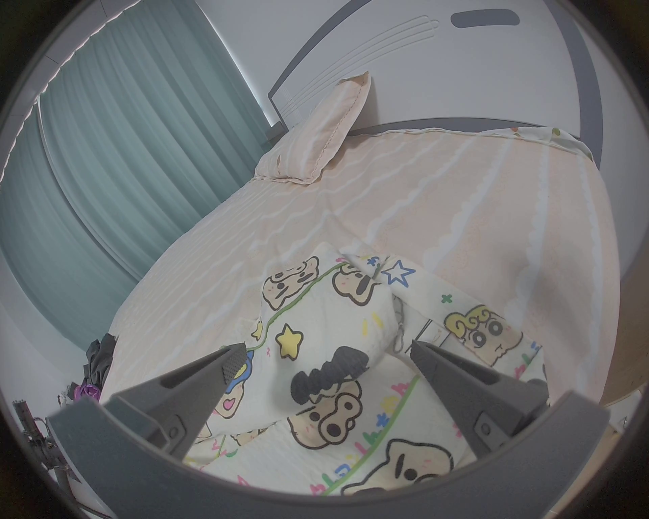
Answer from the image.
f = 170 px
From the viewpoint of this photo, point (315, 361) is 9cm away.
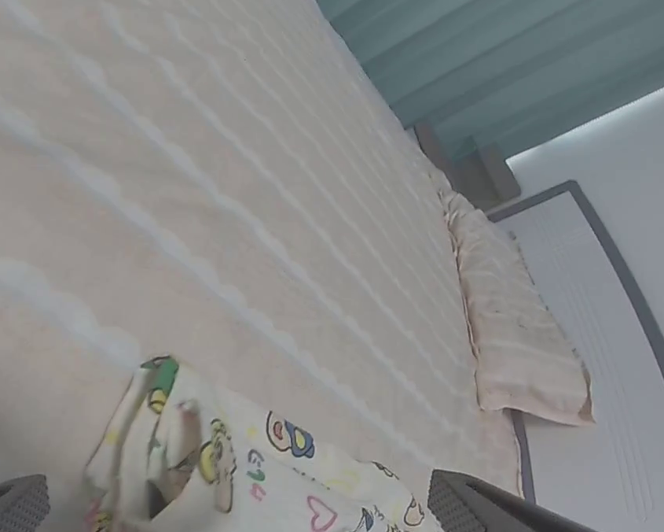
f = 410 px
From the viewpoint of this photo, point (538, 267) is 133cm away.
